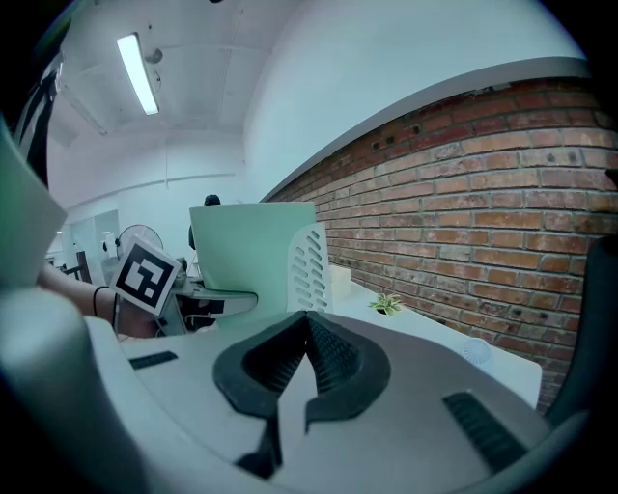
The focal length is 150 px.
| viewer distance to point (x=361, y=278) | 0.78 meters |
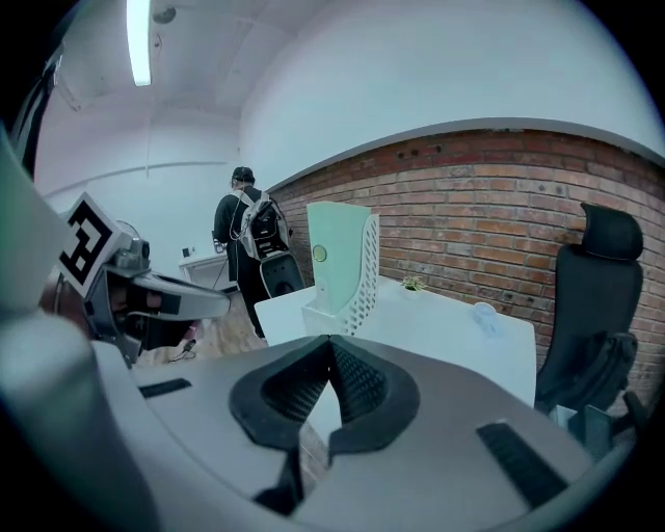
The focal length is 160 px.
| viewer distance to point (x=335, y=196) | 1.06 meters |
